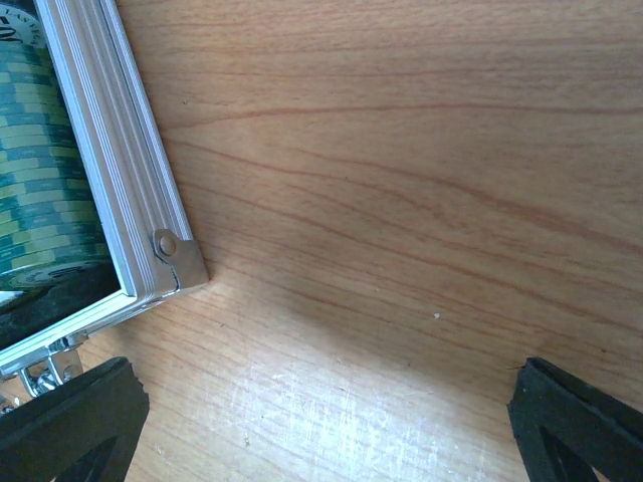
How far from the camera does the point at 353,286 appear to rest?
11.4 centimetres

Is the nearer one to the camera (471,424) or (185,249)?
(471,424)

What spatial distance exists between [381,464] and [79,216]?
11.3 cm

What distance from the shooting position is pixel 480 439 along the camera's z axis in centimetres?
10.2

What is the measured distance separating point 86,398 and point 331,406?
0.068 meters

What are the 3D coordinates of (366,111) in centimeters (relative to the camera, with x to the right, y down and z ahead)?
(1.2, -3.6, 11.1)

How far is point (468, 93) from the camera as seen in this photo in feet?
0.329

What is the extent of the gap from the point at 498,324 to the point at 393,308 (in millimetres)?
27

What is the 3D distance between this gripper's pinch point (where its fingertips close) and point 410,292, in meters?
0.033

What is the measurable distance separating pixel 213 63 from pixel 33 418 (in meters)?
0.111

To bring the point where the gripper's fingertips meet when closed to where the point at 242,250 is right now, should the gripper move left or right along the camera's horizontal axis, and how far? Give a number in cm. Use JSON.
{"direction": "left", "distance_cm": 2.7}

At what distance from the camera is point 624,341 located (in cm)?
9.0

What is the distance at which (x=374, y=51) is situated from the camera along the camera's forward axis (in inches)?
4.30

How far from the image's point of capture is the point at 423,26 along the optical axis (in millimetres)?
104

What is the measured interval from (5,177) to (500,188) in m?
0.132

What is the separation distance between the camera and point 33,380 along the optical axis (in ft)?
0.420

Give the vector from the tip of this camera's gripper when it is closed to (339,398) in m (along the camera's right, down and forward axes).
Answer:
(0.004, 0.013, 0.022)

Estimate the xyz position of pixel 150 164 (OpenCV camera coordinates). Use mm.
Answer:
(-55, -24, 124)

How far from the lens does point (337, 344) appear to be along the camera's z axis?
11.7 centimetres

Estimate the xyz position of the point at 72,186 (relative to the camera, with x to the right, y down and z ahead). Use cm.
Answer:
(-7.3, -1.6, 11.4)

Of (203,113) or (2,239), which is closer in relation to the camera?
(2,239)

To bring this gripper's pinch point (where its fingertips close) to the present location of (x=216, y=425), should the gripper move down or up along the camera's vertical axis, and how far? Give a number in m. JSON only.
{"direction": "down", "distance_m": 0.030}

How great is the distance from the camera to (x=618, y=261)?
0.089m

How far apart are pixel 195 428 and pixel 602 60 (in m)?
0.161

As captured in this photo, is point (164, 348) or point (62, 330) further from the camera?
point (164, 348)
